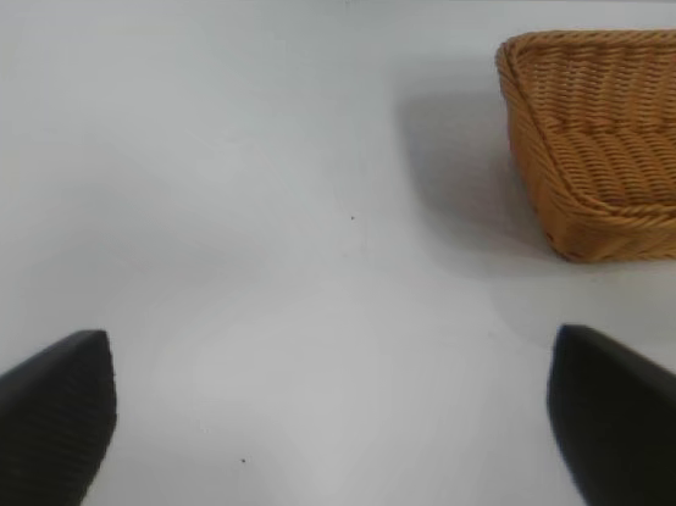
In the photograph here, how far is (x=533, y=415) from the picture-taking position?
1.287 ft

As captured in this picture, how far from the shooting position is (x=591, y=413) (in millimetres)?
109

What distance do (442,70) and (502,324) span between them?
0.281 metres

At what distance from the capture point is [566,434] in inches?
4.65

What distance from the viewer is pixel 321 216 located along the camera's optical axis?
1.573 ft

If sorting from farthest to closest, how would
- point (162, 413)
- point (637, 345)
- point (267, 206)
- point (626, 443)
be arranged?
1. point (267, 206)
2. point (637, 345)
3. point (162, 413)
4. point (626, 443)

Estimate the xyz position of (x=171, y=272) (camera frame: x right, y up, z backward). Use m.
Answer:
(-0.116, -0.014, -0.440)

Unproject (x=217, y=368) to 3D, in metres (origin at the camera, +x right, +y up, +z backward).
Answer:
(-0.075, -0.073, -0.398)

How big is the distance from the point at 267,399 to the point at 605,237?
240mm

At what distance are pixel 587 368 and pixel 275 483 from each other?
283mm

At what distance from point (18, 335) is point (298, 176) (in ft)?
0.748

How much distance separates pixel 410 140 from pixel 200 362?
26.1cm

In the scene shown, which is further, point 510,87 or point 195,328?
point 510,87

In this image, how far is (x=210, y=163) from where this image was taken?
19.90 inches

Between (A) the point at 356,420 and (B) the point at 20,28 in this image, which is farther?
(B) the point at 20,28

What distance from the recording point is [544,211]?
0.454m

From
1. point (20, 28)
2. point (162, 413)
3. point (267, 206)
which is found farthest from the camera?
point (20, 28)

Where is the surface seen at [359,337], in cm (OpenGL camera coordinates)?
(1.4, -5.6, -41.8)

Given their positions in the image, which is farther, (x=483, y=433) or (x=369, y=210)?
(x=369, y=210)

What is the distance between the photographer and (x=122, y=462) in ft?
1.180

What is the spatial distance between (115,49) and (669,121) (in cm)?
50.1

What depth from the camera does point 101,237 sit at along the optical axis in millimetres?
454

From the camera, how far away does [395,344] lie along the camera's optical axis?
16.39 inches
